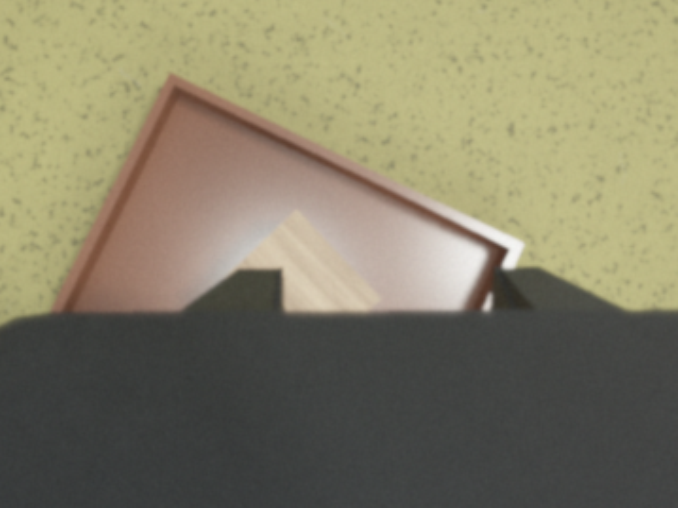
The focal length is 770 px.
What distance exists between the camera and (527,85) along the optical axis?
0.28 meters

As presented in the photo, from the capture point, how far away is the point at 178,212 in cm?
26.6

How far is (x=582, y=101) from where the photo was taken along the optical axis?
282mm

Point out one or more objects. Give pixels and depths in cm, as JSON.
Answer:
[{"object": "tray", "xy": [240, 191], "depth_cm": 26.8}, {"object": "block", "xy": [310, 269], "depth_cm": 23.2}]

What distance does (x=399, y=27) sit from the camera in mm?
278

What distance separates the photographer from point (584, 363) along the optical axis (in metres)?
0.06

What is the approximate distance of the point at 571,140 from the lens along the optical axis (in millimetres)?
281
